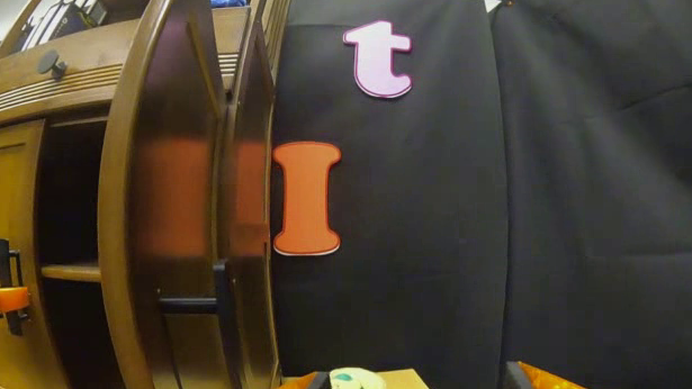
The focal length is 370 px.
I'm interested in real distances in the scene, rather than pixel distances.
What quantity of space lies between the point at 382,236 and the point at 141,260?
0.82 metres

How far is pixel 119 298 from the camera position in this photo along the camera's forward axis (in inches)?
4.21

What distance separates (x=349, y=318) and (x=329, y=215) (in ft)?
1.02

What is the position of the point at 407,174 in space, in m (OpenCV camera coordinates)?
(0.163, -0.060, 0.945)

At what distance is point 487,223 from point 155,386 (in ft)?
3.07

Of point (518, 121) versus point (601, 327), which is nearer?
point (601, 327)

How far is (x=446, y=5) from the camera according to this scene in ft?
3.47

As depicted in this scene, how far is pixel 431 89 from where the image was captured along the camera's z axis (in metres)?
0.99

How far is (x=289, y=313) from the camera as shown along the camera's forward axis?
88.7 cm

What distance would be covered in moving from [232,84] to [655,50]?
0.84 meters

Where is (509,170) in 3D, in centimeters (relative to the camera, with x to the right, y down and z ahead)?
(45.9, -8.4, 94.5)

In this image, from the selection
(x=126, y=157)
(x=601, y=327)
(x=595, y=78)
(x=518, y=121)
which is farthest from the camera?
(x=518, y=121)

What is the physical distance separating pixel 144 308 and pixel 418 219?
0.85 metres

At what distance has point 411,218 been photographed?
929mm

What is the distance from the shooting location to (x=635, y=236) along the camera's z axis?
56.2 cm

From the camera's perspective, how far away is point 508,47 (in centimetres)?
99.5

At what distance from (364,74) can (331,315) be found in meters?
0.75

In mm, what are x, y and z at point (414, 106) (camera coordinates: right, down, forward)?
(186, -285, 976)

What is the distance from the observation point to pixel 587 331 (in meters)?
0.62

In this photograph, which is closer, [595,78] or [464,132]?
[595,78]

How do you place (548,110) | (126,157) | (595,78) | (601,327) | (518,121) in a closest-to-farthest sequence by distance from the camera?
(126,157)
(601,327)
(595,78)
(548,110)
(518,121)

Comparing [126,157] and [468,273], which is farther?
[468,273]

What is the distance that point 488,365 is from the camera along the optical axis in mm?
856
